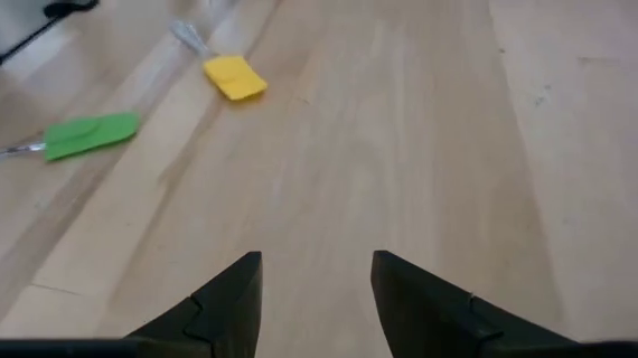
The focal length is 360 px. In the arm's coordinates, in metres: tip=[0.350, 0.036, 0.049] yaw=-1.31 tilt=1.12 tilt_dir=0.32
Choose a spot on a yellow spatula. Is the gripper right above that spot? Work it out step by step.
Yellow spatula: at (238, 82)
Where the gripper would land: (320, 336)
Gap right in the picture ≈ -0.046 m
Gap up in the picture ≈ 0.183 m
Picture right, in the arm's axes = (cos(yaw), sin(yaw)) = (cos(-1.31), sin(-1.31)) = (0.258, -0.966)
Picture up, in the arm's axes = (-sin(yaw), cos(yaw)) = (0.966, 0.258)
Move = gap right * picture right + gap up * picture up = -0.046 * (0.258, -0.966) + 0.183 * (0.966, 0.258) = (0.165, 0.092) m
Target = tip + move = (0.350, 0.036) + (0.165, 0.092) = (0.515, 0.128) m
Length of the move = sqrt(0.165^2 + 0.092^2) = 0.189 m
Lined up (within 0.02 m)? 0.189 >= 0.02, so no
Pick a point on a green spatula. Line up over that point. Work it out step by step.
Green spatula: at (76, 135)
Where the gripper would land: (320, 336)
Gap right in the picture ≈ -0.151 m
Gap up in the picture ≈ 0.135 m
Picture right, in the arm's axes = (cos(yaw), sin(yaw)) = (cos(-1.31), sin(-1.31)) = (0.258, -0.966)
Picture up, in the arm's axes = (-sin(yaw), cos(yaw)) = (0.966, 0.258)
Move = gap right * picture right + gap up * picture up = -0.151 * (0.258, -0.966) + 0.135 * (0.966, 0.258) = (0.091, 0.181) m
Target = tip + move = (0.350, 0.036) + (0.091, 0.181) = (0.441, 0.217) m
Length of the move = sqrt(0.091^2 + 0.181^2) = 0.203 m
Lined up to begin with (within 0.02 m)? 0.203 >= 0.02, so no
